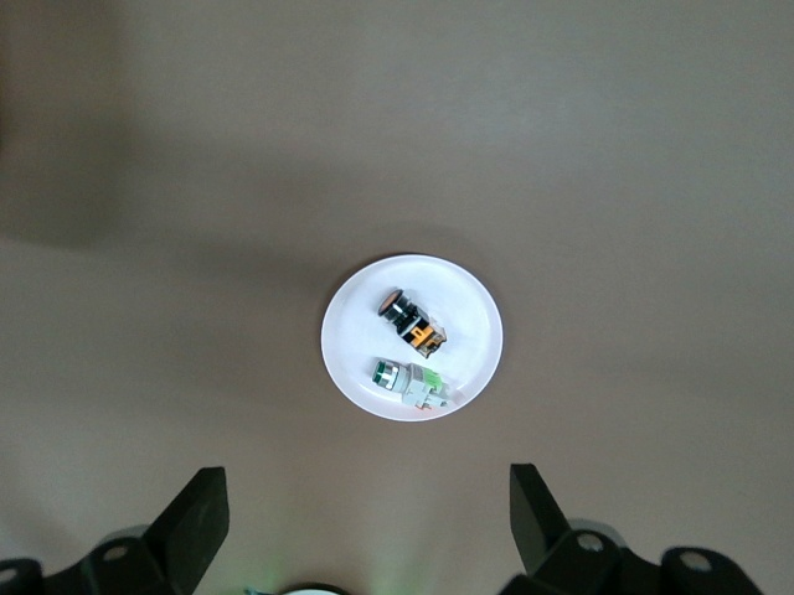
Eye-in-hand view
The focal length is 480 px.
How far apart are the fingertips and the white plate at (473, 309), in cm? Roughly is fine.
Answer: 34 centimeters.
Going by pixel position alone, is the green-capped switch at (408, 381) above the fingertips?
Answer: Yes.
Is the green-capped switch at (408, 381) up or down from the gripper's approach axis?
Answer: Down.
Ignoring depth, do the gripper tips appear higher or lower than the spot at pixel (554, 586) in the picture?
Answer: Higher.
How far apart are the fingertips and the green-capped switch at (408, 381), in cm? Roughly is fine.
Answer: 33 centimeters.
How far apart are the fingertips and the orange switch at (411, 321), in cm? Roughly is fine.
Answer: 30 centimeters.
